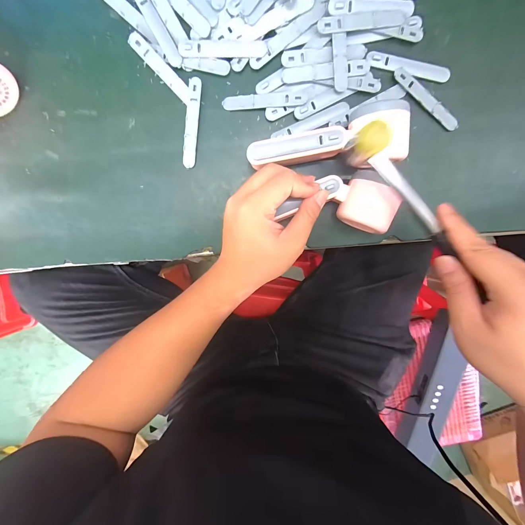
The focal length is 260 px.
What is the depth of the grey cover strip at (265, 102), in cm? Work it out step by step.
Edges: (221, 103), (308, 98)
Real span: about 9.9 cm
Apparent span = sqrt((308 - 221)^2 + (103 - 98)^2) = 87 px
Depth = focal length * real span / apparent span = 260 * 9.9 / 87 = 29.6 cm
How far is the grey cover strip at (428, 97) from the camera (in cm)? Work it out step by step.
Edges: (395, 69), (456, 129)
Real span: about 9.7 cm
Apparent span = sqrt((456 - 395)^2 + (129 - 69)^2) = 86 px
Depth = focal length * real span / apparent span = 260 * 9.7 / 86 = 29.3 cm
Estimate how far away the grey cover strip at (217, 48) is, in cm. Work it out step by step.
Edges: (178, 48), (267, 48)
Real span: about 9.7 cm
Apparent span = 267 - 178 = 89 px
Depth = focal length * real span / apparent span = 260 * 9.7 / 89 = 28.3 cm
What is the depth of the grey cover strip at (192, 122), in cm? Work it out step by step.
Edges: (195, 76), (188, 169)
Real span: about 10.8 cm
Apparent span = sqrt((195 - 188)^2 + (169 - 76)^2) = 93 px
Depth = focal length * real span / apparent span = 260 * 10.8 / 93 = 30.2 cm
